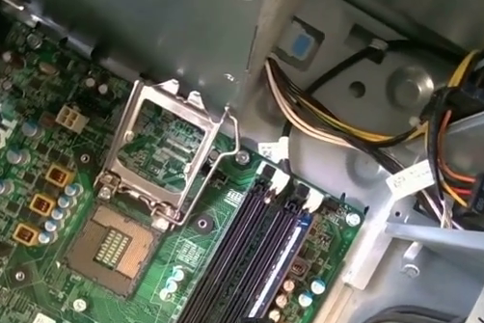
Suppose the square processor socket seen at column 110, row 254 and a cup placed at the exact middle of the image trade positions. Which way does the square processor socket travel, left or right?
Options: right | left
right
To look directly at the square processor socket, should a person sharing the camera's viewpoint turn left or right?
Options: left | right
left
